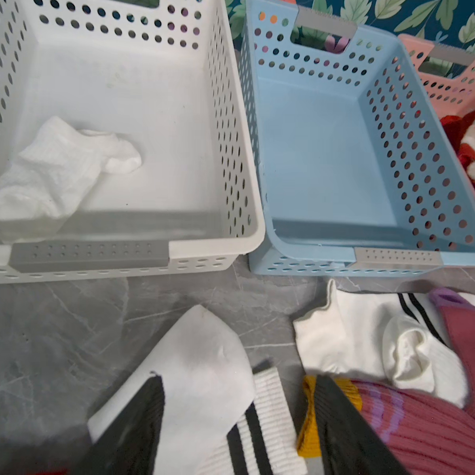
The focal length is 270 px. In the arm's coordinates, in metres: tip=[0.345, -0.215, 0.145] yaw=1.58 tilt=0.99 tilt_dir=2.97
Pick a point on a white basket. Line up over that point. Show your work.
White basket: pixel (131, 70)
Where the gripper would land: (201, 390)
Error right in the picture ~ -0.106 m
Error up in the picture ~ 0.309 m
Picture right, in the arm's axes = (cos(yaw), sin(yaw)) = (cos(1.58), sin(1.58)) = (-0.009, 1.000)
Picture up, in the arm's axes = (-sin(yaw), cos(yaw)) = (-1.000, -0.009)
Move = error right * picture right + error up * picture up = -0.106 * (-0.009, 1.000) + 0.309 * (-1.000, -0.009) = (-0.308, -0.109) m
New position = tip + move = (0.345, -0.215) + (-0.308, -0.109) = (0.037, -0.324) m
Distance to move = sqrt((-0.308)**2 + (-0.109)**2) = 0.327 m
Already lined up (within 0.02 m)? 0.327 >= 0.02, so no
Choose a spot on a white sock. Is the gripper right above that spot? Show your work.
White sock: pixel (200, 361)
Where the gripper would land: (201, 390)
Error right in the picture ~ -0.004 m
Error up in the picture ~ 0.018 m
Picture right, in the arm's axes = (cos(yaw), sin(yaw)) = (cos(1.58), sin(1.58)) = (-0.009, 1.000)
Picture up, in the arm's axes = (-sin(yaw), cos(yaw)) = (-1.000, -0.009)
Move = error right * picture right + error up * picture up = -0.004 * (-0.009, 1.000) + 0.018 * (-1.000, -0.009) = (-0.018, -0.004) m
New position = tip + move = (0.345, -0.215) + (-0.018, -0.004) = (0.327, -0.219) m
Distance to move = sqrt((-0.018)**2 + (-0.004)**2) = 0.018 m
Lined up (within 0.02 m)? 0.018 < 0.02, so yes
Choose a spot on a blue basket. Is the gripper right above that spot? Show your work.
Blue basket: pixel (369, 202)
Where the gripper would land: (201, 390)
Error right in the picture ~ 0.193 m
Error up in the picture ~ 0.193 m
Picture right, in the arm's axes = (cos(yaw), sin(yaw)) = (cos(1.58), sin(1.58)) = (-0.009, 1.000)
Picture up, in the arm's axes = (-sin(yaw), cos(yaw)) = (-1.000, -0.009)
Move = error right * picture right + error up * picture up = 0.193 * (-0.009, 1.000) + 0.193 * (-1.000, -0.009) = (-0.195, 0.191) m
New position = tip + move = (0.345, -0.215) + (-0.195, 0.191) = (0.150, -0.024) m
Distance to move = sqrt((-0.195)**2 + 0.191**2) = 0.273 m
Lined up (within 0.02 m)? 0.273 >= 0.02, so no
